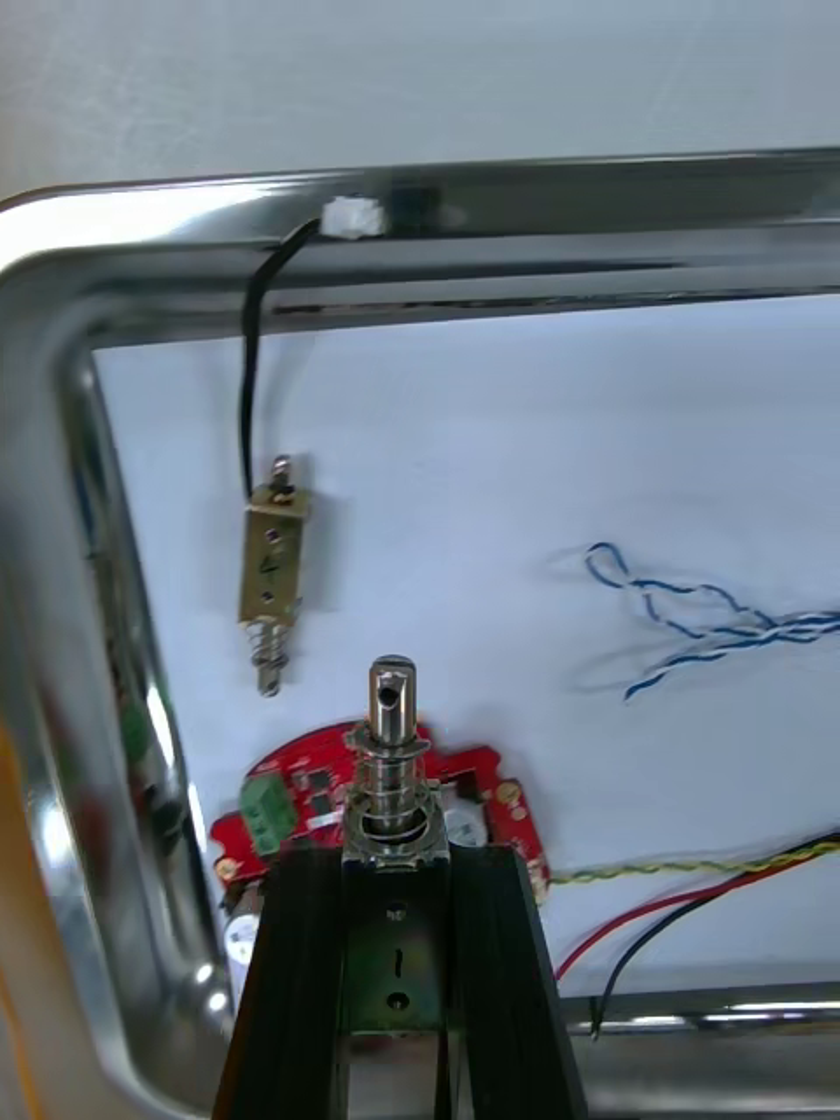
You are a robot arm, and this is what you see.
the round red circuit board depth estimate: 18.7 cm
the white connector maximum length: 1.1 cm
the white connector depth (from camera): 11.9 cm
